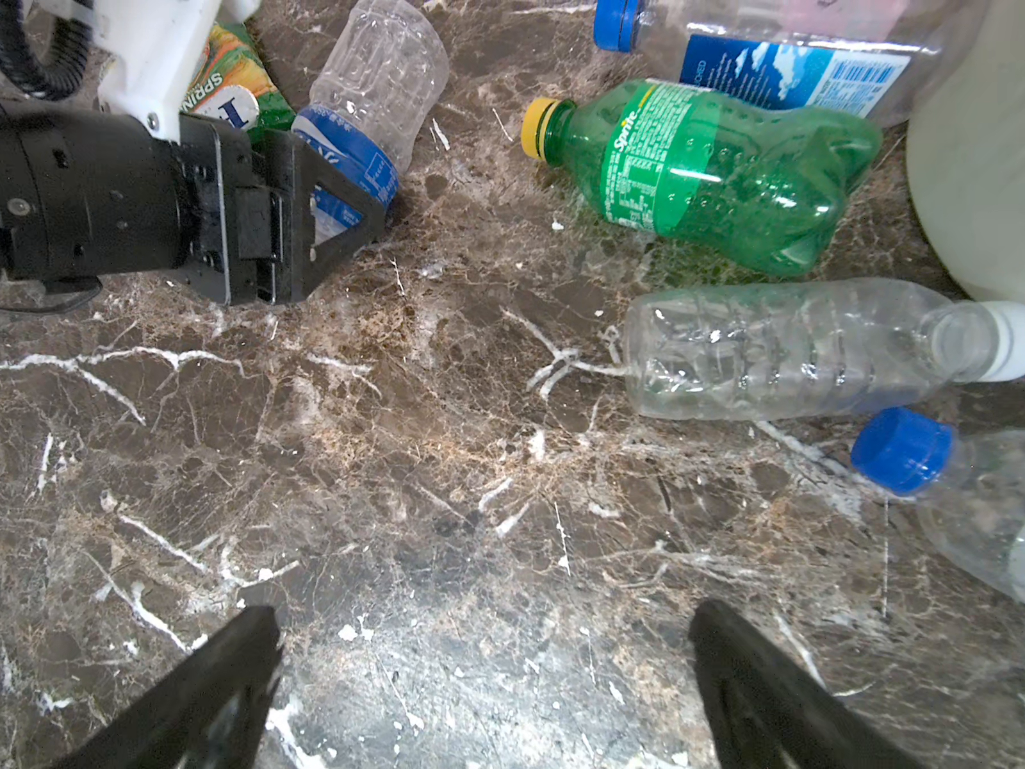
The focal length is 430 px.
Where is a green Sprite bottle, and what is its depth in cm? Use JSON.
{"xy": [715, 173], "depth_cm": 18.3}
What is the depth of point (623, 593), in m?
0.216
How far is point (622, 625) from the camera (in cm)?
21.4
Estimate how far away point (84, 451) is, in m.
0.314
